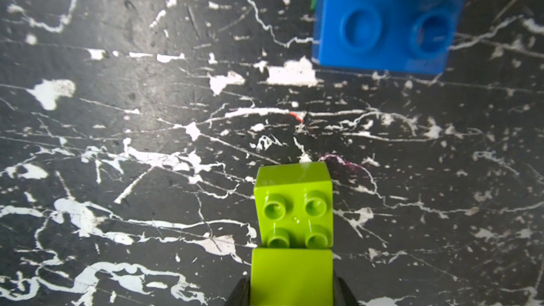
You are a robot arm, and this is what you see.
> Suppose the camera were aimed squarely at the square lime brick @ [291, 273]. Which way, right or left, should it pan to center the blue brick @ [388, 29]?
right
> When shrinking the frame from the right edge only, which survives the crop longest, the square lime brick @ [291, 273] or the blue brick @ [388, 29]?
the square lime brick
